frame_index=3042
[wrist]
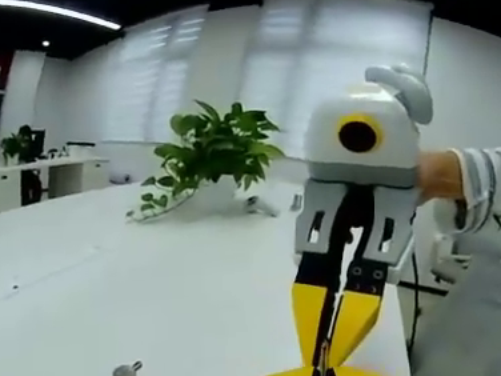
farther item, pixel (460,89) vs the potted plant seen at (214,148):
Pixel (460,89).
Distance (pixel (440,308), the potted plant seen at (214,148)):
28 inches.
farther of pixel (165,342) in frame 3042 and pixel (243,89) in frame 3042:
Pixel (243,89) in frame 3042.
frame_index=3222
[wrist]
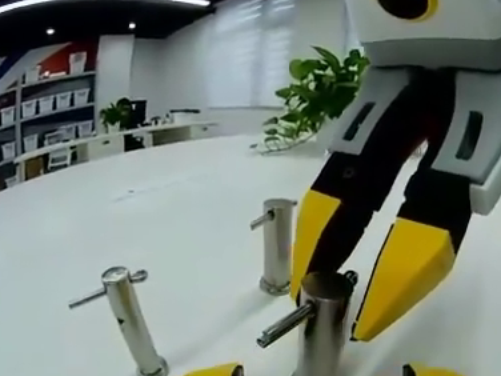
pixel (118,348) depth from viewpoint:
5 inches.
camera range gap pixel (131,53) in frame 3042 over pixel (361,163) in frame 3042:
134 inches.
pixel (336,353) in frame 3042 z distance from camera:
5 inches.
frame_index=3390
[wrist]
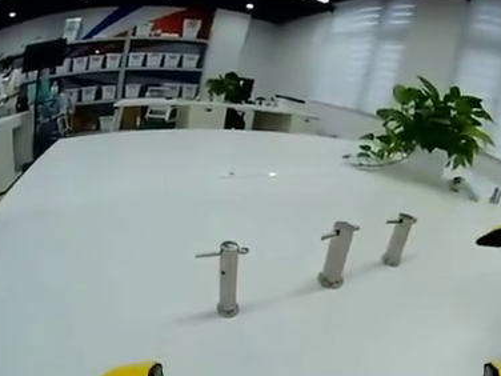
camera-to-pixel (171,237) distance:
13 inches.
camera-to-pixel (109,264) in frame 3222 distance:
9 inches.
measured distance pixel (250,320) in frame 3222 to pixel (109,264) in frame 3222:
6 inches.
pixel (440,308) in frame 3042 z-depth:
11 inches.
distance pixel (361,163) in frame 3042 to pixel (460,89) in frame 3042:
102 inches.
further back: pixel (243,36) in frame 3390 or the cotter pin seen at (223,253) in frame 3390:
Pixel (243,36) in frame 3390.
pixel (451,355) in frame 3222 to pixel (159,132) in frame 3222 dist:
162 inches.
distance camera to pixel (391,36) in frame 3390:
113 inches.
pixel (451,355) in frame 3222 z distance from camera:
4 inches.
